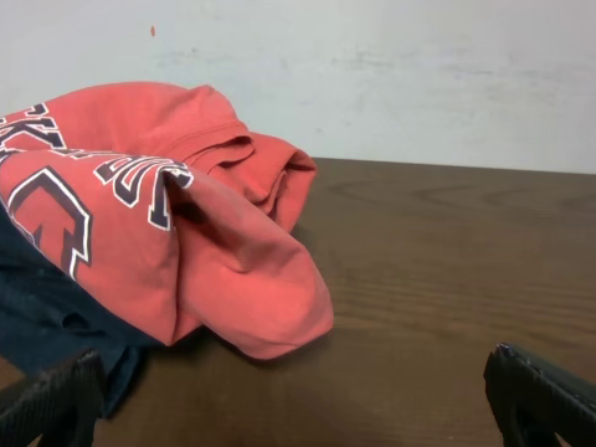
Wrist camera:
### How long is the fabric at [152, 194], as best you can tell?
roughly 25.5 centimetres

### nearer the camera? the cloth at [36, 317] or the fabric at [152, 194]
the fabric

